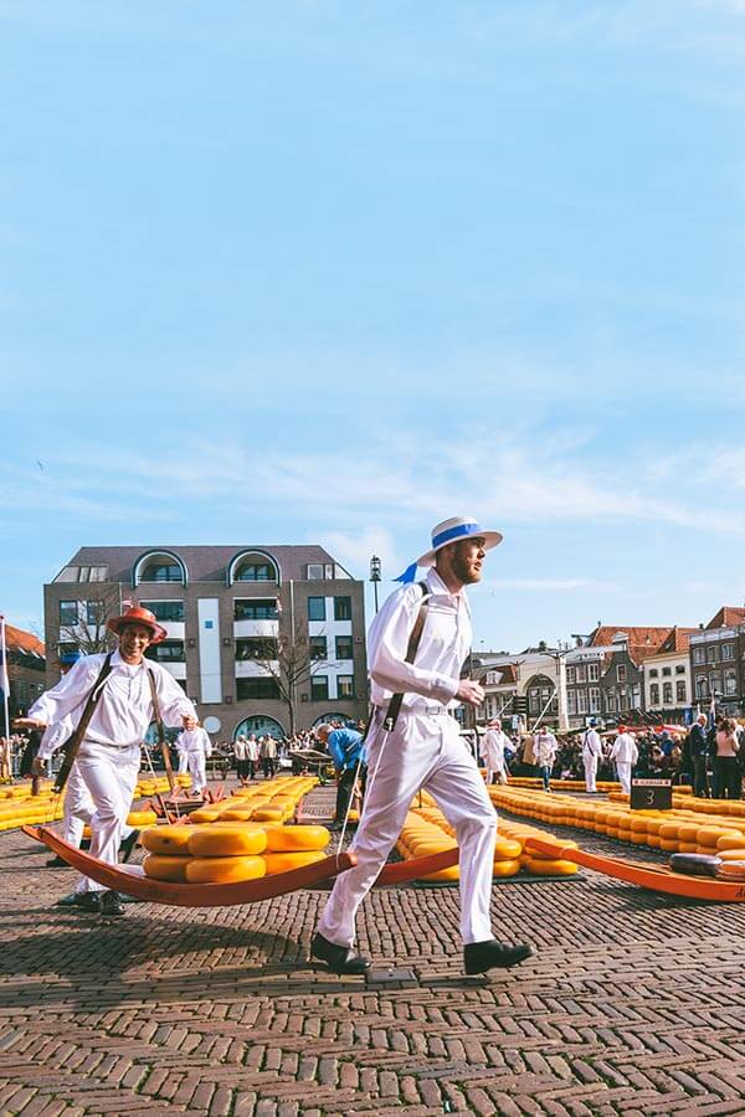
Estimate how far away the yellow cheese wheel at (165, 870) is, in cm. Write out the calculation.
Edge pixels: (142, 866), (186, 868)
Real size ≈ 27.9 cm
Size in the image = √((186 - 142)² + (868 - 866)²) = 44 px
Focal length ≈ 1100 px
Distance from the camera = focal length · real size / size in the image = 1100 · 27.9 / 44 = 697.5 cm
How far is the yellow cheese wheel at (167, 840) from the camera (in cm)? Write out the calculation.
Edge pixels: (141, 838), (188, 840)
Real size ≈ 30.7 cm
Size in the image = √((188 - 141)² + (840 - 838)²) = 47 px
Distance from the camera = focal length · real size / size in the image = 1100 · 30.7 / 47 = 718.5 cm
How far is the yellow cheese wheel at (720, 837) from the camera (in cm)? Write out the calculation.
Edge pixels: (696, 837), (744, 837)
Real size ≈ 40.0 cm
Size in the image = 744 - 696 = 48 px
Distance from the camera = focal length · real size / size in the image = 1100 · 40.0 / 48 = 916.7 cm
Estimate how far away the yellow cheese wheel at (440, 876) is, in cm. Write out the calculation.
Edge pixels: (422, 883), (459, 870)
Real size ≈ 31.8 cm
Size in the image = √((459 - 422)² + (883 - 870)²) = 39 px
Distance from the camera = focal length · real size / size in the image = 1100 · 31.8 / 39 = 896.9 cm
